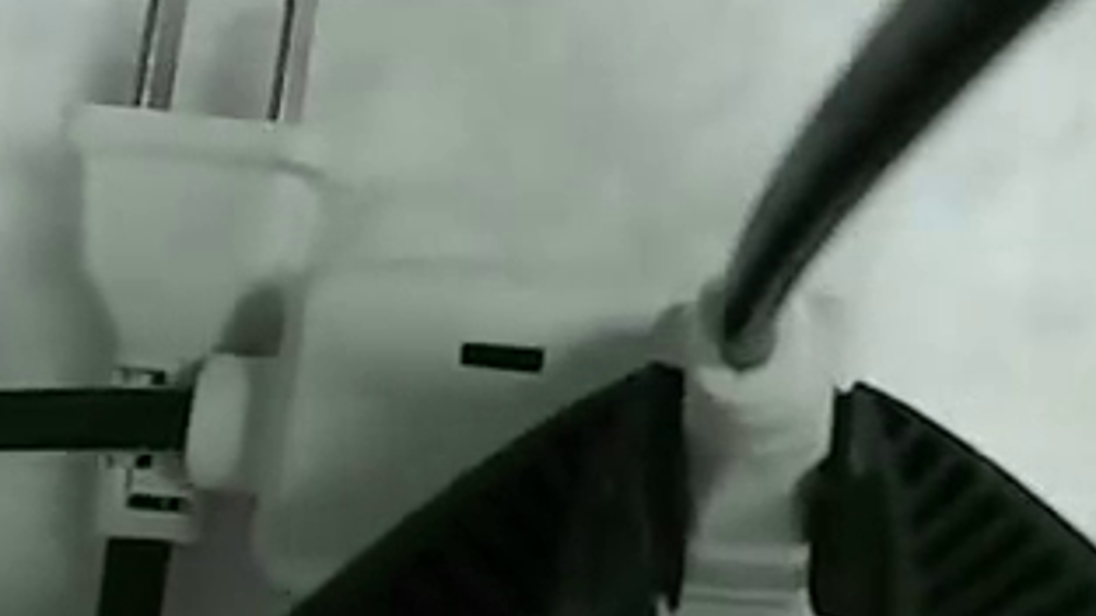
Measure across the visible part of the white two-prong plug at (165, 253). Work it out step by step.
Physical size ≈ 2.1 cm
Edge pixels: (83, 257), (311, 248)
Size in pixels = √((311 - 83)² + (257 - 248)²) = 228 px
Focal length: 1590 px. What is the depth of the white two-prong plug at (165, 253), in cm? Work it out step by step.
Depth = focal length · physical size / size in pixels = 1590 · 2.1 / 228 = 14.6 cm
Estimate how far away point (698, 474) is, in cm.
12.8
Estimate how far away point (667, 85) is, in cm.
16.5
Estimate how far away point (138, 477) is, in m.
0.144
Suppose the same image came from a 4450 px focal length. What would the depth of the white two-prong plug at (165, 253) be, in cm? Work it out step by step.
Depth = focal length · physical size / size in pixels = 4450 · 2.1 / 228 = 41.0 cm
